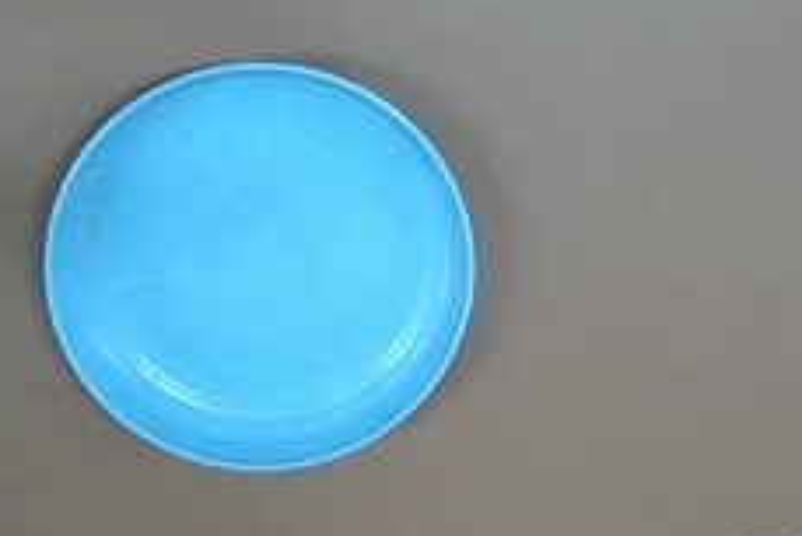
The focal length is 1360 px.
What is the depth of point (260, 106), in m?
0.627
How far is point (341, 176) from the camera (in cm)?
63.6
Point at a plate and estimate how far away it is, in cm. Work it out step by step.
Location: (257, 246)
Opposite edges: (43, 266), (474, 266)
Apparent span = 474 - 43 = 431 px
Actual span ≈ 20.0 cm
Distance = focal length × actual span / apparent span = 1360 × 20.0 / 431 = 63.1 cm
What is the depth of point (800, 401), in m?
0.680
